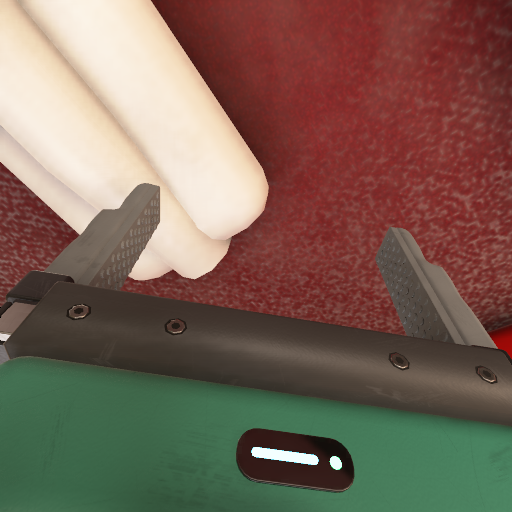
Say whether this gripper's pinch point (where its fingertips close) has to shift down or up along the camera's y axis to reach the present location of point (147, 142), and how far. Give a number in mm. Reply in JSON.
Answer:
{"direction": "up", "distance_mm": 44}

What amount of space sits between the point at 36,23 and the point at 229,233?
138 millimetres

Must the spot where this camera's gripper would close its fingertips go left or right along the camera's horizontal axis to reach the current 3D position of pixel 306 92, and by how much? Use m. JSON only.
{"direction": "right", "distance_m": 0.024}

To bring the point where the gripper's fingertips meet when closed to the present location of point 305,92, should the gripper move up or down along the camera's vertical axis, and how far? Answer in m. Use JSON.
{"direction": "up", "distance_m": 0.089}

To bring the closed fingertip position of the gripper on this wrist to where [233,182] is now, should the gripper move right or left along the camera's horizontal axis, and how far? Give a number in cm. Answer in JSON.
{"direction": "left", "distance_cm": 2.1}

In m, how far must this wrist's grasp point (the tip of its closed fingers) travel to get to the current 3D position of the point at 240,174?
0.046

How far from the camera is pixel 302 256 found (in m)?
0.285

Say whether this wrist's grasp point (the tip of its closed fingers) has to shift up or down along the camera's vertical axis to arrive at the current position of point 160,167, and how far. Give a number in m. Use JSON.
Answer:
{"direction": "up", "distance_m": 0.033}

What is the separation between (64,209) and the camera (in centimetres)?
20.4

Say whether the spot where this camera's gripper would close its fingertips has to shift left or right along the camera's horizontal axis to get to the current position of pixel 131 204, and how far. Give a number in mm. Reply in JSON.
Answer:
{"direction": "left", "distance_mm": 59}

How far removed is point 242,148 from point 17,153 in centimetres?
12.6

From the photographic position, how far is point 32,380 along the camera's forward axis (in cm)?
5.6

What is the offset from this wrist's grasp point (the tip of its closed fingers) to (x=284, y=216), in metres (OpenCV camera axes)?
(0.014, -0.016, 0.100)

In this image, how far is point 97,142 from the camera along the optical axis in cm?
16.2

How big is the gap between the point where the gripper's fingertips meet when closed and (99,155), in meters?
0.092

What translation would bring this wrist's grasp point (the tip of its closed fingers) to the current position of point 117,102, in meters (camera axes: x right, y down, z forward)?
(-0.078, -0.061, 0.002)

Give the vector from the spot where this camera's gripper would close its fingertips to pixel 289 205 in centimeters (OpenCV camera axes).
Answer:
(1.8, -2.3, 9.4)

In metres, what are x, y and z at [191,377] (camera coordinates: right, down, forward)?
(-0.013, 0.024, 0.065)

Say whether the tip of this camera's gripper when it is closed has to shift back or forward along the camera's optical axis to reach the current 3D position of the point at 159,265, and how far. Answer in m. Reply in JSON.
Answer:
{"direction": "forward", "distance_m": 0.063}

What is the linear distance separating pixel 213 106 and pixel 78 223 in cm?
11.1
